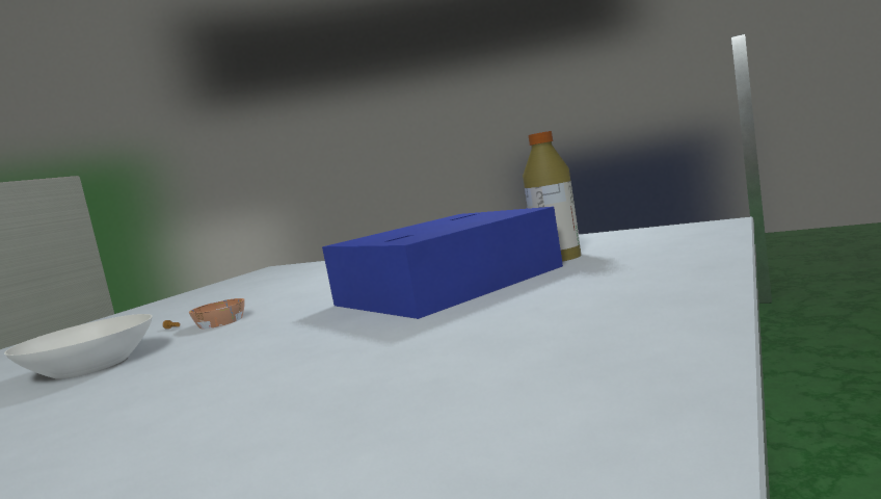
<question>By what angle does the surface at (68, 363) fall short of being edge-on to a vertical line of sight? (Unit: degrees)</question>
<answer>Roughly 43 deg</answer>
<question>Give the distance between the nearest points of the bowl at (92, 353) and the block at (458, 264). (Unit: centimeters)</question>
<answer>Roughly 19.5 centimetres</answer>
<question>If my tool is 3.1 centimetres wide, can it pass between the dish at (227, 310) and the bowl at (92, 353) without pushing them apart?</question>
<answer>Yes</answer>
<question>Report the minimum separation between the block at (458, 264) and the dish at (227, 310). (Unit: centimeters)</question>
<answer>Roughly 11.6 centimetres</answer>
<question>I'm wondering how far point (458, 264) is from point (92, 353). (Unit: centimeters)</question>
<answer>Roughly 36.7 centimetres</answer>
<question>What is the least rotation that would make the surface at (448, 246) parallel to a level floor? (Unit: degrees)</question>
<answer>Roughly 90 deg</answer>
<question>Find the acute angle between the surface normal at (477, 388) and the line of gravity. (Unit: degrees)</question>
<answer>Roughly 0 deg</answer>
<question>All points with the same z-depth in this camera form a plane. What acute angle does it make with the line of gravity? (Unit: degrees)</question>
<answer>Roughly 7 deg</answer>
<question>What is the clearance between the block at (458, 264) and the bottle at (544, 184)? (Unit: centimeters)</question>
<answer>Roughly 1.5 centimetres</answer>
